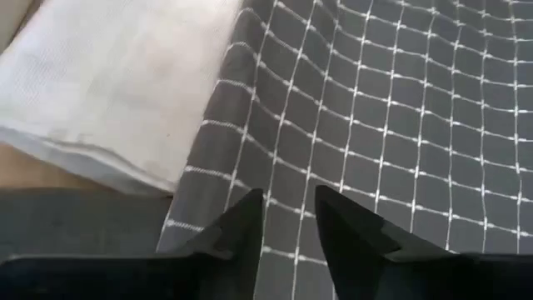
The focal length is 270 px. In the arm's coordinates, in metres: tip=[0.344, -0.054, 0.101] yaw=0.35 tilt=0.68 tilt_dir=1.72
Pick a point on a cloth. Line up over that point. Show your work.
Cloth: pixel (371, 103)
Where the gripper would land: (260, 218)
Gap right in the picture: about 0.101 m
Gap up in the picture: about 0.105 m
Picture right, in the arm's axes = (cos(yaw), sin(yaw)) = (cos(0.35), sin(0.35)) = (0.939, 0.343)
Picture up, in the arm's axes = (-sin(yaw), cos(yaw)) = (-0.343, 0.939)
Move = gap right * picture right + gap up * picture up = 0.101 * (0.939, 0.343) + 0.105 * (-0.343, 0.939) = (0.059, 0.133) m
Target = tip + move = (0.344, -0.054) + (0.059, 0.133) = (0.403, 0.079) m
Length of the move = sqrt(0.059^2 + 0.133^2) = 0.145 m
Already lined up (within 0.02 m)? 0.145 >= 0.02, so no
